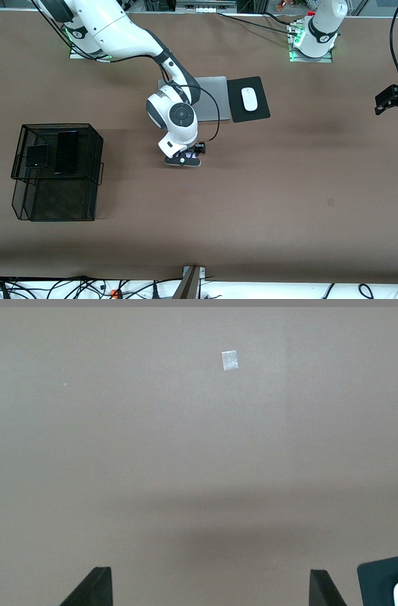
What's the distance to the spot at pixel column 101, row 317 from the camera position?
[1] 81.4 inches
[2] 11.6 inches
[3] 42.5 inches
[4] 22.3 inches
[4] 22.3 inches

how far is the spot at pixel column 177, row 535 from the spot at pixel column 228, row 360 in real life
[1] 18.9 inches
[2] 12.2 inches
[2] 12.2 inches

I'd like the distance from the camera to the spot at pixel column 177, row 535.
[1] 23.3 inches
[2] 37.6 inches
[1] 23.3 inches

